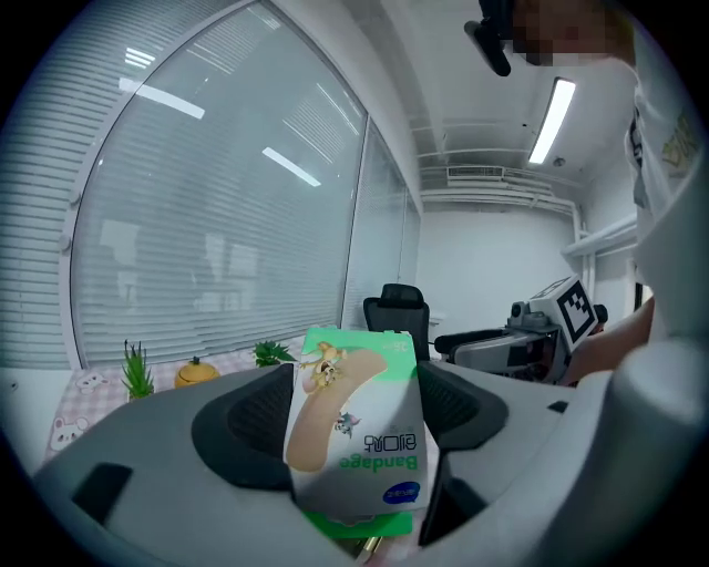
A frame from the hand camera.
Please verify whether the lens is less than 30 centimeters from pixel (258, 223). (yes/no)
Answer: No.
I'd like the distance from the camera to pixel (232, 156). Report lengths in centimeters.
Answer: Depth: 36.7 centimeters.
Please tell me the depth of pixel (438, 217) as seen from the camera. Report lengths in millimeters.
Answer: 2763 millimeters.
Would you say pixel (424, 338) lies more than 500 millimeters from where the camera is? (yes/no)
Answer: Yes.
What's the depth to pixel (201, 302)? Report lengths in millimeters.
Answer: 369 millimeters from the camera.
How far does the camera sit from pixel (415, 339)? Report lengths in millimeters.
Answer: Approximately 1092 millimeters.
